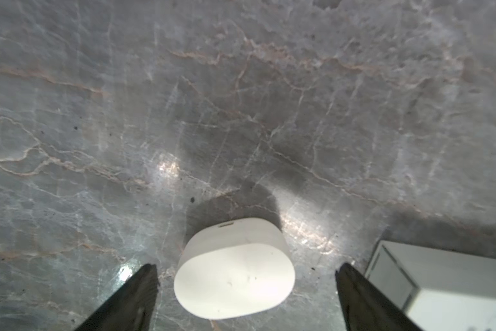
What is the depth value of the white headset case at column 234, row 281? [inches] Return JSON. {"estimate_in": 4.1}
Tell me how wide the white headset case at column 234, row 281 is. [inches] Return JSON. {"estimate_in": 2.3}
